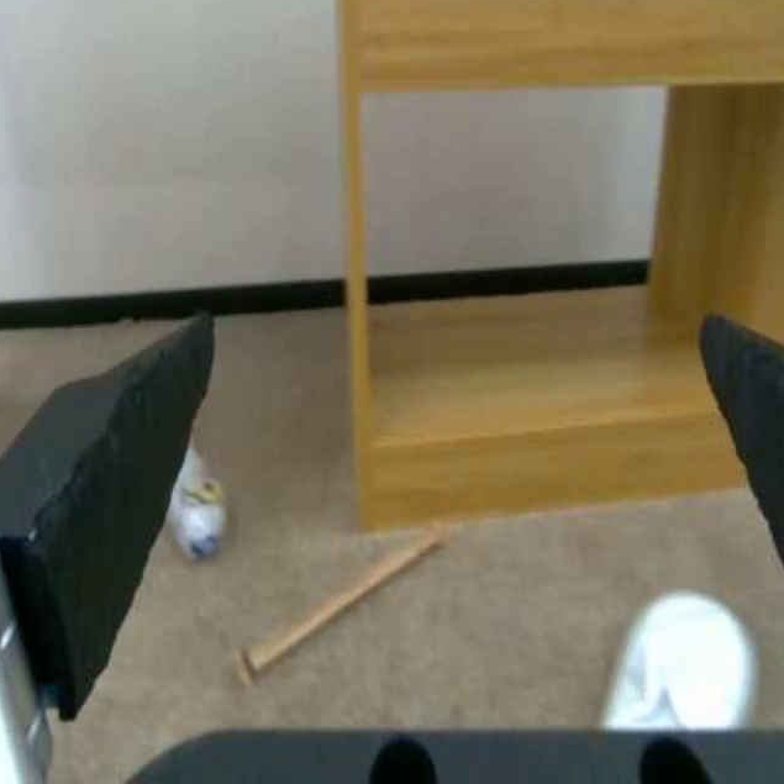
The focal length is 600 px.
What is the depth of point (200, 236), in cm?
125.2
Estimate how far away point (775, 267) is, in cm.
77.2
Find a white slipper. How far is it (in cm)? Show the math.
Position in the image: (682, 659)
Edge pixels: (615, 660), (757, 660)
Size in pixels = 757 − 615 = 142 px
Actual size ≈ 13.2 cm
Depth = focal length × actual size / size in pixels = 600 × 13.2 / 142 = 55.8 cm
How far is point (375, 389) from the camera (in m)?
0.805
